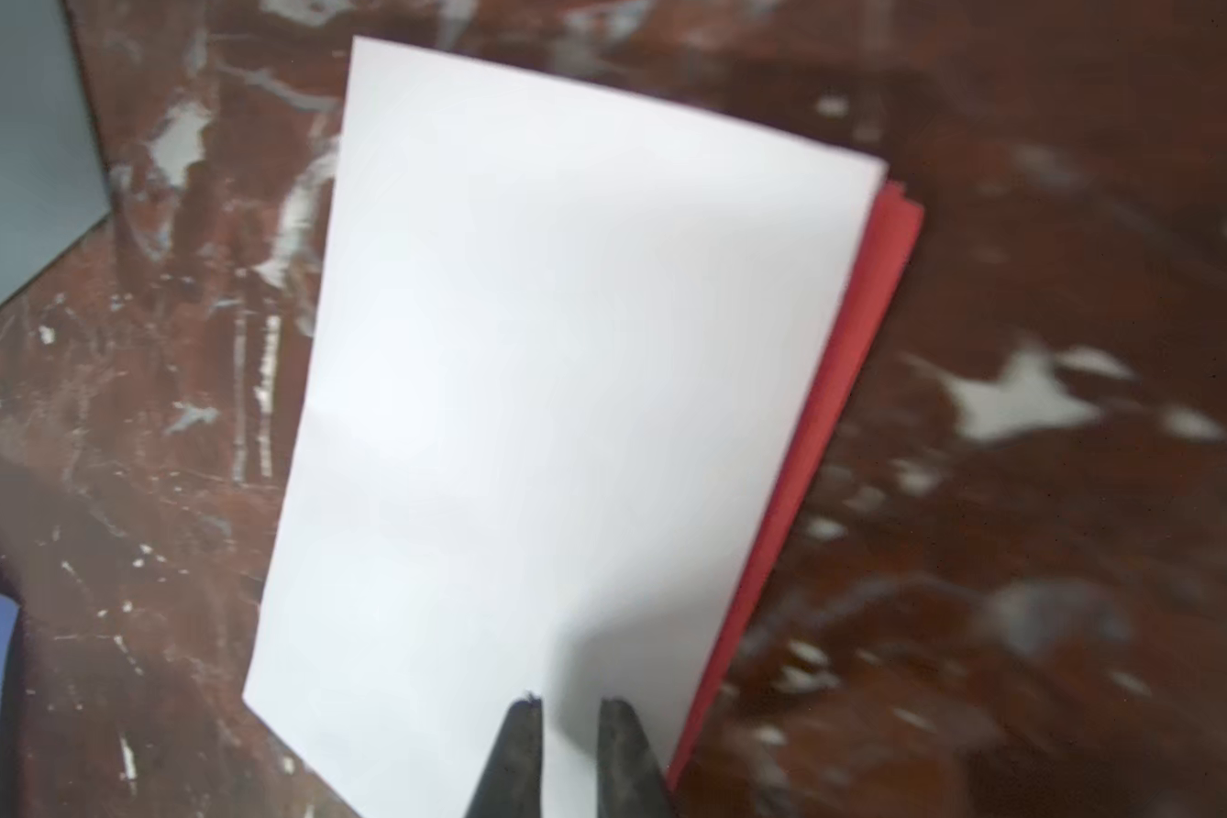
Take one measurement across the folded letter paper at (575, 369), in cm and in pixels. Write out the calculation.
Physical span ~ 11.5 cm
Edges: (464, 807), (645, 97)
Span in pixels = sqrt((645 - 464)**2 + (807 - 97)**2) = 733 px
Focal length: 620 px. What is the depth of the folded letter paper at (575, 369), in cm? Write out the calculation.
Depth = focal length * physical span / span in pixels = 620 * 11.5 / 733 = 9.7 cm
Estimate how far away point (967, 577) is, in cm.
7.3
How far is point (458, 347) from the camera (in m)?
0.10
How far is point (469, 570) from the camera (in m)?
0.10
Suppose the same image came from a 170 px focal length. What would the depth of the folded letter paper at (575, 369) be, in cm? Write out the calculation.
Depth = focal length * physical span / span in pixels = 170 * 11.5 / 733 = 2.7 cm
